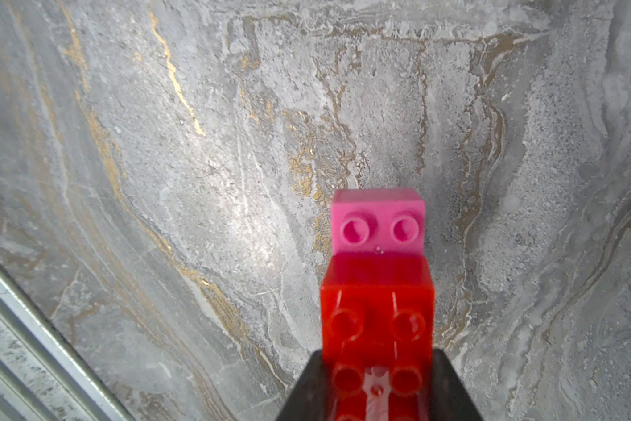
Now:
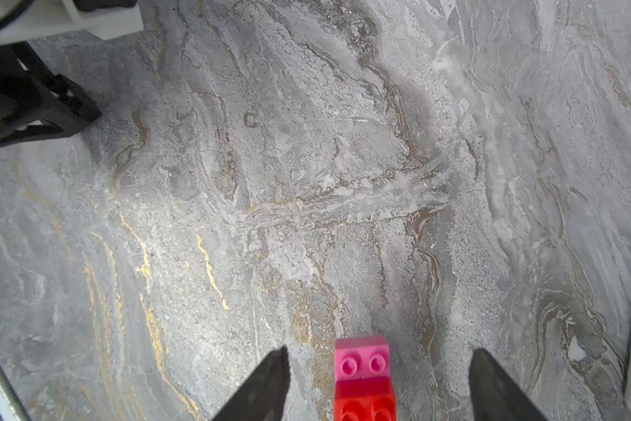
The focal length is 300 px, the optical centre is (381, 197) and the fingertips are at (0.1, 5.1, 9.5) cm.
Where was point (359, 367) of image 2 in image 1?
[372, 233]
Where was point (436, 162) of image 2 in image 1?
out of view
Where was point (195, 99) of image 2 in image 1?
out of view
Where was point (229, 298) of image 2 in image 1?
[204, 120]
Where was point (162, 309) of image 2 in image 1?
[111, 118]
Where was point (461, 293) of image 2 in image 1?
[527, 172]
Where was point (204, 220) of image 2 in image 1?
out of view
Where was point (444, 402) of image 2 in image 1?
[470, 293]
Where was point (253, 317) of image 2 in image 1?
[239, 152]
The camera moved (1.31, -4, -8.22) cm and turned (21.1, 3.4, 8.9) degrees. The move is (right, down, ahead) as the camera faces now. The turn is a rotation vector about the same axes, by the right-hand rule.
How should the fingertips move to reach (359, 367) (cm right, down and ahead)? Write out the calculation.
In image 1: (372, 233)
Lens distortion: small
Without the rotation = (372, 233) rotated by (-21.1, -3.4, -8.9) degrees = (368, 359)
Disparity in x = 368 - 359 = 9 px, too small to triangulate
Depth: about 17.1 cm
Right of the camera: about -1.2 cm
Down from the camera: about 9.0 cm
From the fingertips = (right, down, depth) - fingertips = (-1.2, 9.0, 17.1) - (0.1, 5.1, 9.5) = (-1.3, 3.9, 7.6) cm
Between the fingers? no
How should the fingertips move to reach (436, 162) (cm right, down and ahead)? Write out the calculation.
In image 1: out of view, so can't triangulate
Depth: about 29.8 cm
Right of the camera: about 5.5 cm
Down from the camera: about -3.3 cm
From the fingertips = (right, down, depth) - fingertips = (5.5, -3.3, 29.8) - (0.1, 5.1, 9.5) = (5.4, -8.4, 20.3) cm
Between the fingers? no
